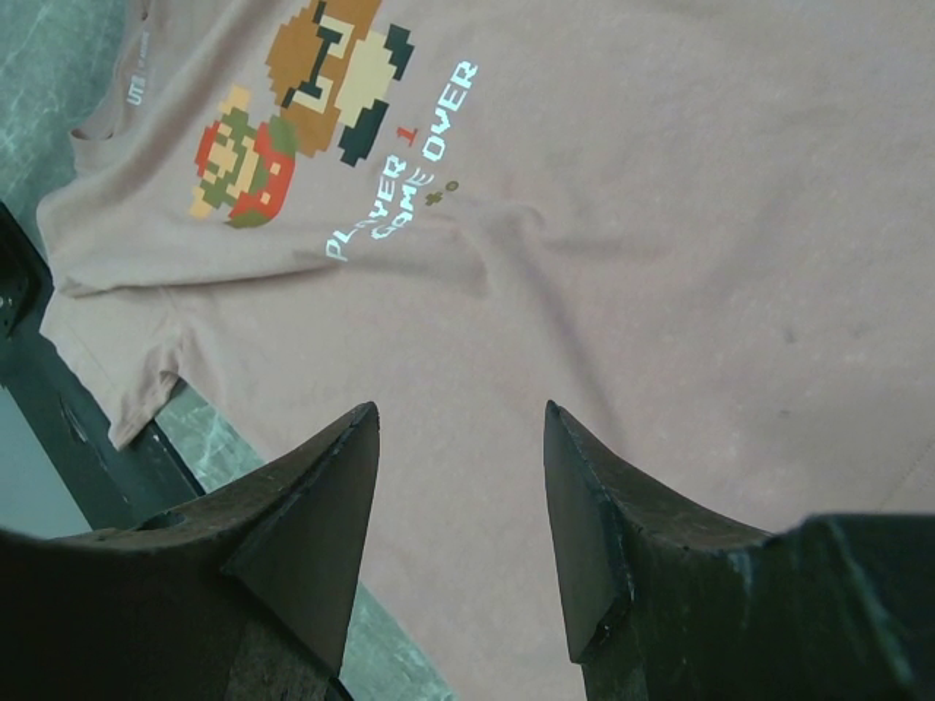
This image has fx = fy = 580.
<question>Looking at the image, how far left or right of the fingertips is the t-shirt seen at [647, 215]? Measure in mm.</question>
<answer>81 to the right</answer>
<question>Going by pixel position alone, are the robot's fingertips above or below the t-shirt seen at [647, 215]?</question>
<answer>Below.</answer>
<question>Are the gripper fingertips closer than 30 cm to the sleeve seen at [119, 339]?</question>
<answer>No.</answer>
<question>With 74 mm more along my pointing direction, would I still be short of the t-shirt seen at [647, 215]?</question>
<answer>Yes.</answer>
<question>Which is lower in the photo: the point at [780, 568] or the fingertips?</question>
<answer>The point at [780, 568].</answer>
